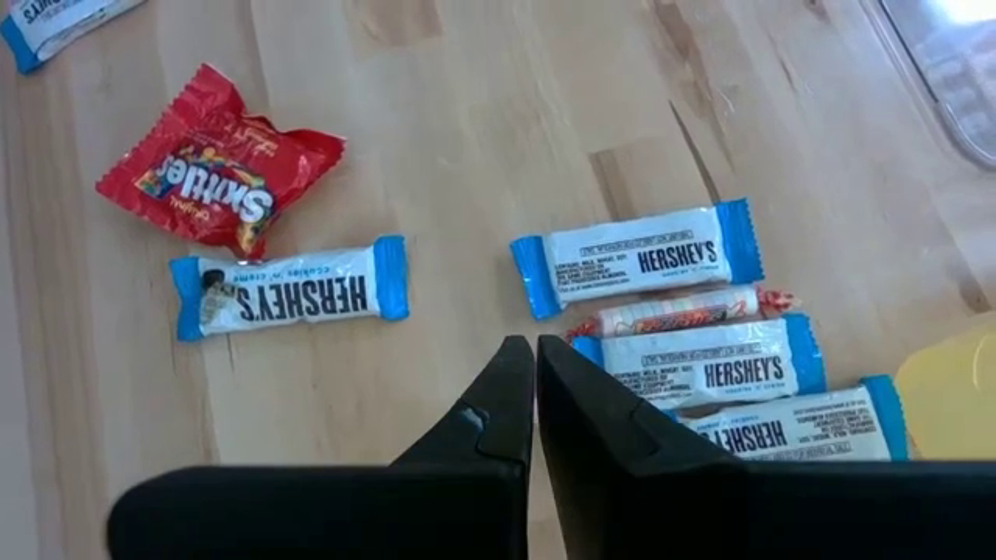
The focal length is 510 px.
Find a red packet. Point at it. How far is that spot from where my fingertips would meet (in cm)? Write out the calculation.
Where the fingertips would meet: at (544, 363), depth ≈ 10.9 cm
Red packet: at (220, 162), depth ≈ 20.8 cm
Forward = object depth - fingertip depth = 20.8 - 10.9 = 9.9 cm
Right of the fingertips ≈ -12.4 cm
Down from the fingertips ≈ -6.6 cm
Distance = √(forward² + right² + down²) = √(9.9² + (-12.4)² + (-6.6)²) = 17.2 cm
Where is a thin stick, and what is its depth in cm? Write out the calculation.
Pixel: (677, 313)
Opposite edges: (577, 327), (791, 295)
Size in pixels = √((791 - 577)² + (327 - 295)²) = 216 px
Real size ≈ 8.5 cm
Depth = focal length × real size / size in pixels = 510 × 8.5 / 216 = 20.1 cm
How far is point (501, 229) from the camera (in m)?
0.214
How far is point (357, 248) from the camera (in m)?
0.202
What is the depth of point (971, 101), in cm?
22.1
